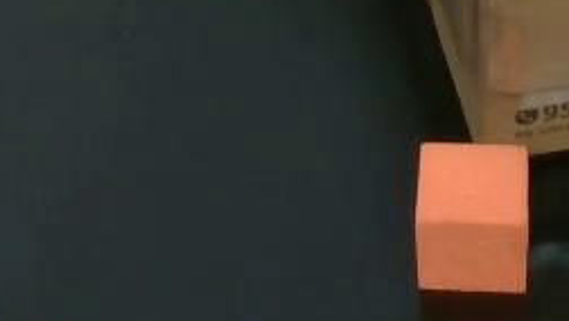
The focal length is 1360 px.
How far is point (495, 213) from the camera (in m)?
0.449
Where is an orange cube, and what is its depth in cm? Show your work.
Pixel: (473, 215)
Edge pixels: (473, 145), (473, 292)
Size in the image = 292 - 145 = 147 px
True size: about 5.0 cm
Distance from the camera = focal length * true size / size in the image = 1360 * 5.0 / 147 = 46.3 cm
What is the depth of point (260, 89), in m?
0.556
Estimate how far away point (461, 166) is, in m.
0.466
